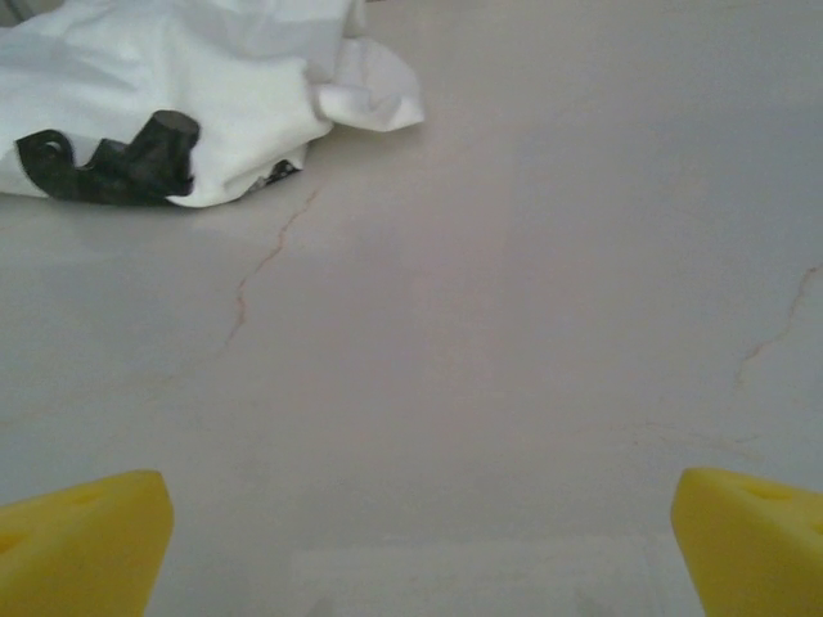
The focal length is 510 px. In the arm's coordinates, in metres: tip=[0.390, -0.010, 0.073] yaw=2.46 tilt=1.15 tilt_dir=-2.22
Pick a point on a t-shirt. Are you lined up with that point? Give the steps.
T-shirt: at (193, 90)
Where the gripper would land if it went straight down: (436, 571)
Offset right in the picture ≈ -0.102 m
Offset up in the picture ≈ 0.188 m
Picture right, in the arm's axes = (cos(yaw), sin(yaw)) = (cos(2.46), sin(2.46)) = (-0.777, 0.630)
Picture up, in the arm's axes = (-sin(yaw), cos(yaw)) = (-0.630, -0.777)
Move = offset right × picture right + offset up × picture up = -0.102 × (-0.777, 0.630) + 0.188 × (-0.630, -0.777) = (-0.039, -0.210) m
Goal = tip + move = (0.390, -0.010) + (-0.039, -0.210) = (0.351, -0.220) m
Length of the move = √((-0.039)² + (-0.210)²) = 0.214 m
Lined up (within 0.02 m)? 0.214 ≥ 0.02, so no
